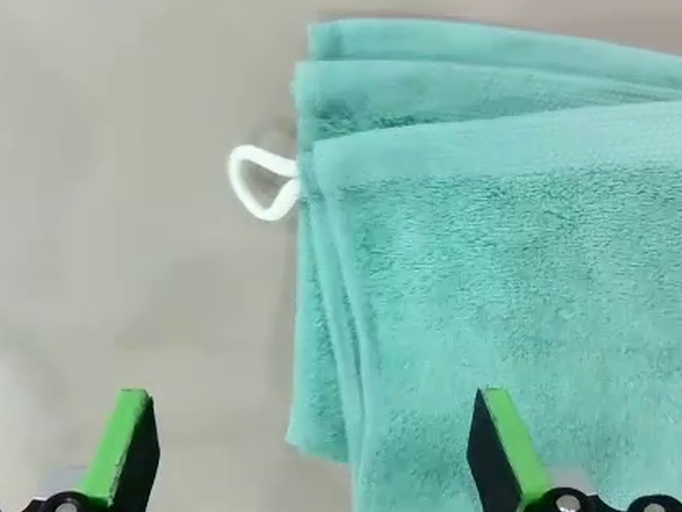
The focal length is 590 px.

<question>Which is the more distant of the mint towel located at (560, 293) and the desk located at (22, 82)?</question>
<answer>The desk.</answer>
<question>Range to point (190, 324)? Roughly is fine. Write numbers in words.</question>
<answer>Two hundred fifty-six millimetres.</answer>
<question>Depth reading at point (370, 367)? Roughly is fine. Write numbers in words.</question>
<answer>Two hundred fourteen millimetres.</answer>
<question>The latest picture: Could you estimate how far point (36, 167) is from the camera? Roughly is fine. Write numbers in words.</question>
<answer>Two hundred forty-eight millimetres.</answer>
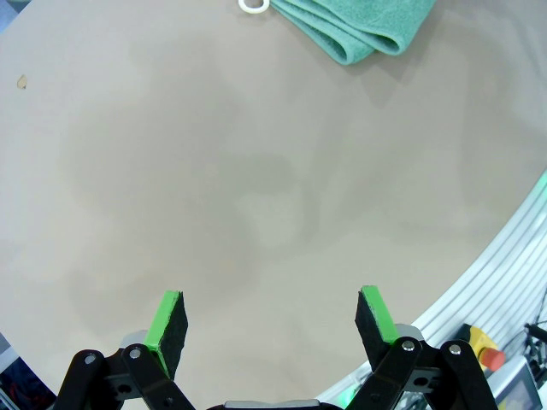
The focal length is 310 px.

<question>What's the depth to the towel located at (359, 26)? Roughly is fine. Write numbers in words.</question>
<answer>Two hundred sixty-four millimetres.</answer>
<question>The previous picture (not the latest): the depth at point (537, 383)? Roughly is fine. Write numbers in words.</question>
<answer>One hundred ninety-three millimetres.</answer>
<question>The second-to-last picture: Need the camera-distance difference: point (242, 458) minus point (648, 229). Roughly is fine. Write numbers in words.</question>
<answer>One hundred ten millimetres.</answer>
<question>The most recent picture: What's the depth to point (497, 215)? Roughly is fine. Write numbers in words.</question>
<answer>Three hundred nine millimetres.</answer>
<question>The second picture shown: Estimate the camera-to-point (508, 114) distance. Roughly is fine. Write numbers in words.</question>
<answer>Two hundred ninety-eight millimetres.</answer>
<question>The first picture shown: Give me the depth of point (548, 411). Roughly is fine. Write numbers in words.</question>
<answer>One hundred ninety-four millimetres.</answer>
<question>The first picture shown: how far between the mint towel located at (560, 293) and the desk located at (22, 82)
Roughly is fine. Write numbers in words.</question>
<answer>Two hundred thirty-nine millimetres.</answer>
